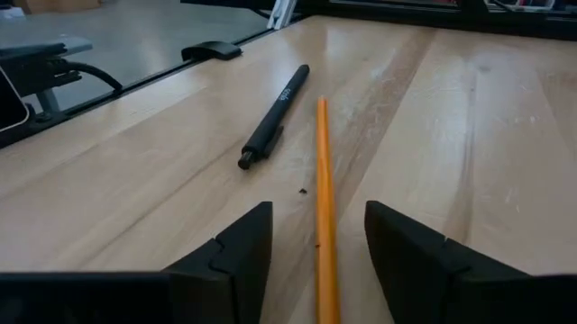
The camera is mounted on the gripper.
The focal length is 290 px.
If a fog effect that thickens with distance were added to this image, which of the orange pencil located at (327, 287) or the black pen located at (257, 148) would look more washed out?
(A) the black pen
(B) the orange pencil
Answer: A
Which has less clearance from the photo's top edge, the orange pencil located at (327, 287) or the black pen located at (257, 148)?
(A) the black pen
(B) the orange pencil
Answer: A
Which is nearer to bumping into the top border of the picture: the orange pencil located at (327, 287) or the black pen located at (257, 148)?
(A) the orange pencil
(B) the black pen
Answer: B
